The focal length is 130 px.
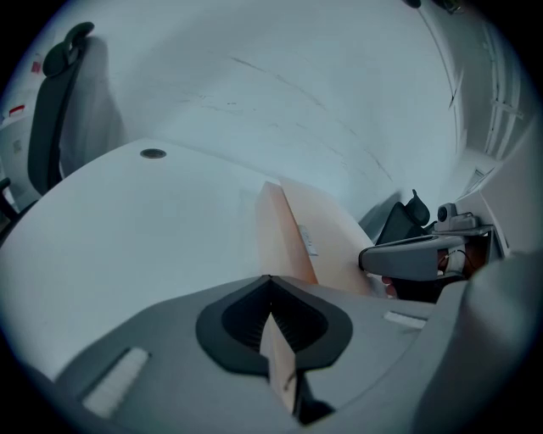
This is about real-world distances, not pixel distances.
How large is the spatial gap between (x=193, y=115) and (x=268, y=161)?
11.77 inches

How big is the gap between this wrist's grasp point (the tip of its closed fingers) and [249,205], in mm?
197

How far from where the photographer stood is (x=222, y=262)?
0.529ft

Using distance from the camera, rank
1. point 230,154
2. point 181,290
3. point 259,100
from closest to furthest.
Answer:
point 181,290 → point 259,100 → point 230,154

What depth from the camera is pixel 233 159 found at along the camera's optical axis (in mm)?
422

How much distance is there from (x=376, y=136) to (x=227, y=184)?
679mm

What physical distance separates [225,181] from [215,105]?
0.256 meters

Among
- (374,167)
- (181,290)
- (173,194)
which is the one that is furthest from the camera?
(374,167)

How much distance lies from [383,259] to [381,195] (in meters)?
0.902

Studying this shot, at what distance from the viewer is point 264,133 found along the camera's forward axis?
1.273 ft

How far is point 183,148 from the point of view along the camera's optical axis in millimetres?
337

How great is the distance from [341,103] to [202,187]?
544 mm

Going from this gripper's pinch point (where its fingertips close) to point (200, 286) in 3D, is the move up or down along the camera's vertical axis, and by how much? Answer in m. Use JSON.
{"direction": "down", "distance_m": 0.030}

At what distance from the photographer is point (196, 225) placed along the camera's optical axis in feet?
0.596

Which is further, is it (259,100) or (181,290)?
(259,100)

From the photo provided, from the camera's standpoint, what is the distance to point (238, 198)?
283 mm

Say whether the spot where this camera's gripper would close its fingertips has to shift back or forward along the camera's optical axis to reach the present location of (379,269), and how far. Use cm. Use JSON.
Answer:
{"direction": "back", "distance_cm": 2.1}

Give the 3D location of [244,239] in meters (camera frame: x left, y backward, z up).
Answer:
(0.045, -0.209, -0.042)

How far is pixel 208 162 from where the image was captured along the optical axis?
342 millimetres

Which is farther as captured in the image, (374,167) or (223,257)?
(374,167)

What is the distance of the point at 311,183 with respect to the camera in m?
0.549

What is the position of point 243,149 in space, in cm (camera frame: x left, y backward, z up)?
(9.5, -40.8, 22.3)

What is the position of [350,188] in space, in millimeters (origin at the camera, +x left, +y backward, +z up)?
(-422, -613, 137)

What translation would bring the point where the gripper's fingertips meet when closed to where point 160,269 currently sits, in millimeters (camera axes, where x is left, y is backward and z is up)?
(135, -3, -10)

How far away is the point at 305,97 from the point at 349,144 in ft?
0.890

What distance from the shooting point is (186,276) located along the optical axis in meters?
0.124

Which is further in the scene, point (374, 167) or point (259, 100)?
point (374, 167)
